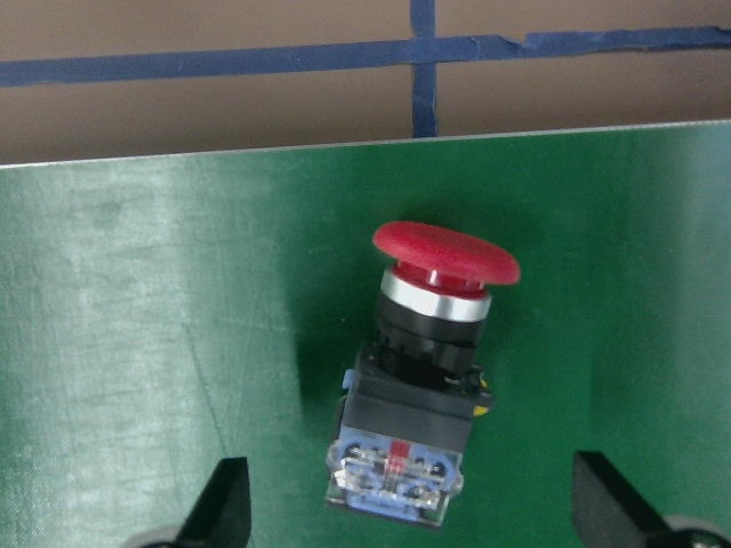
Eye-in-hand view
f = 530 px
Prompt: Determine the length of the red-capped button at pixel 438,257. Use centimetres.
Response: 4.3 centimeters

